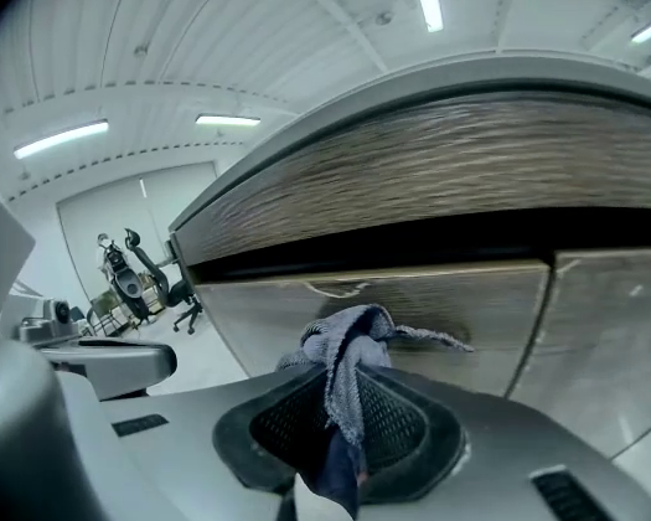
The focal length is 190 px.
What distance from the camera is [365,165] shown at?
3.25 inches

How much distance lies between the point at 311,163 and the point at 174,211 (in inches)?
179.23

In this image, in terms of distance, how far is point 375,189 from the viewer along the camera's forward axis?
0.085 m

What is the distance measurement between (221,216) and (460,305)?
7.44 inches

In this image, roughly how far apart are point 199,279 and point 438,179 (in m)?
0.303

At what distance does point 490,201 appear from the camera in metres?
0.061

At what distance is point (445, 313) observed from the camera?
92mm

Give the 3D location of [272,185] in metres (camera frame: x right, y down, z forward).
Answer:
(-0.034, -0.047, 0.114)

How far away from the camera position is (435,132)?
62 mm

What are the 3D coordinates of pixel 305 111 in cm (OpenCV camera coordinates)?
(-46.3, -312.5, 340.9)

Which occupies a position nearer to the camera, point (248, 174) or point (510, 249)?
point (510, 249)

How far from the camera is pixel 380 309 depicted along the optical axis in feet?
0.387

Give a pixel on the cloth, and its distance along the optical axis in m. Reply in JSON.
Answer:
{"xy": [346, 354], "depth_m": 0.095}

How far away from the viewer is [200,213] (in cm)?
17.2

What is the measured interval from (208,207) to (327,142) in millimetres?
131

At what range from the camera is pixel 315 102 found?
3.235 metres

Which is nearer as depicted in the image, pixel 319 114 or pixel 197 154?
pixel 319 114

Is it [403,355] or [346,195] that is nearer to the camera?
[346,195]
